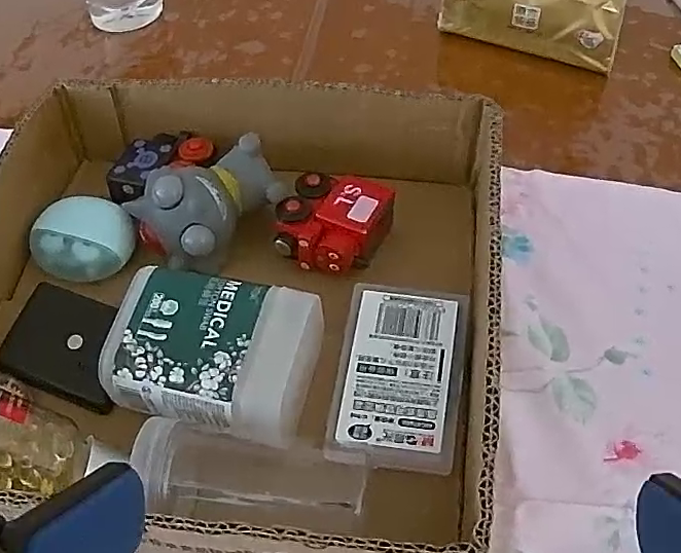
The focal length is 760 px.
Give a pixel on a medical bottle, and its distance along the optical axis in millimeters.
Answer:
(212,348), 307 millimeters

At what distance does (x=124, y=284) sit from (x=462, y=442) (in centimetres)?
18.8

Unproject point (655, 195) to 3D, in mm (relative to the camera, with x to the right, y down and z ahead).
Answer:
(194, -51, 445)

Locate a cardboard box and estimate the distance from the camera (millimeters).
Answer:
(488, 312), 298 millimeters

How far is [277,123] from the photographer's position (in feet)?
1.367

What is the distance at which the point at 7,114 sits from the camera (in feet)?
1.650

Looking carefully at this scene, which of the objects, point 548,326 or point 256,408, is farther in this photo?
point 548,326

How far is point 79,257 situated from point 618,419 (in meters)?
0.280

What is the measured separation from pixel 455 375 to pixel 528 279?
9.9cm

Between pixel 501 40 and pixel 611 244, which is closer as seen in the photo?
pixel 611 244

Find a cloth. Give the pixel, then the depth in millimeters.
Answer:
(644,334), 381 millimeters

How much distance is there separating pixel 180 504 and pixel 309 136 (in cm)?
22.6

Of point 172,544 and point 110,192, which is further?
point 110,192

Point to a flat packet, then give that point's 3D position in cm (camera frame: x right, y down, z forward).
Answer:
(404, 379), at (2.8, 4.5, 33.1)

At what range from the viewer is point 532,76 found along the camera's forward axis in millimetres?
523

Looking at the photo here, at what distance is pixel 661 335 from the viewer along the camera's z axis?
38.1 cm

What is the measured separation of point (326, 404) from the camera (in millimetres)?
346

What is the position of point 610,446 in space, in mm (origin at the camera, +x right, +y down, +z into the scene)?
(127, 80, 341)

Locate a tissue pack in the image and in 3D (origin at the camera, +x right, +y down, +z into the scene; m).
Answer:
[532,8], at (0.133, -0.191, 0.507)

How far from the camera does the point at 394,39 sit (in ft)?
1.805

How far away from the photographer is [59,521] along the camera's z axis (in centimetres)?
10.2

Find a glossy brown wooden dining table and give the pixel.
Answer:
(254, 3)

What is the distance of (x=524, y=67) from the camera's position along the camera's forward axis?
0.530 meters
